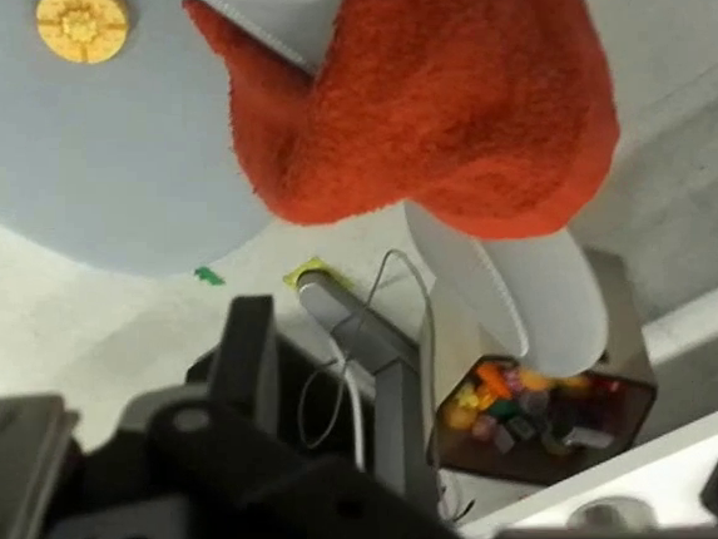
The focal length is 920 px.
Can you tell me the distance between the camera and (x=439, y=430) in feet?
4.681

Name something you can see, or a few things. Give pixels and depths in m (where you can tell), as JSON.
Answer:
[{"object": "cloth", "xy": [460, 55]}, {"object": "toy-filled bin", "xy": [535, 408], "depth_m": 1.415}]

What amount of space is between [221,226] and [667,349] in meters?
0.957

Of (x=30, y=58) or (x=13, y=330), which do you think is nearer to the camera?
(x=30, y=58)

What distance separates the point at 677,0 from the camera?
3.912 ft

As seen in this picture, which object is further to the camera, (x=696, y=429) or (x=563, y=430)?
(x=563, y=430)

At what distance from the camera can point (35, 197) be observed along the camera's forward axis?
88.2 centimetres

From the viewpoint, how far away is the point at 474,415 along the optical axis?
1431 mm

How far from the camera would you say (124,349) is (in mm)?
1678

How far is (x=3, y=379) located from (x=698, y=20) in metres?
1.348

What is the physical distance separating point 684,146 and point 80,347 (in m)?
1.089

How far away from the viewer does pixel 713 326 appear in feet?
5.049

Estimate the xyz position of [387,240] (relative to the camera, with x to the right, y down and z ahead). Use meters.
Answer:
(0.047, -0.049, 1.495)

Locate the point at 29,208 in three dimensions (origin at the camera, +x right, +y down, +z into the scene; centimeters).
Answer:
(-32.0, -5.9, 89.2)

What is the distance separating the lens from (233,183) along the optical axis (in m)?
0.857

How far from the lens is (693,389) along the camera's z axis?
163.9 centimetres

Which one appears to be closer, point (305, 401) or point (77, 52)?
point (77, 52)

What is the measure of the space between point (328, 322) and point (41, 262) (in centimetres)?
49.1
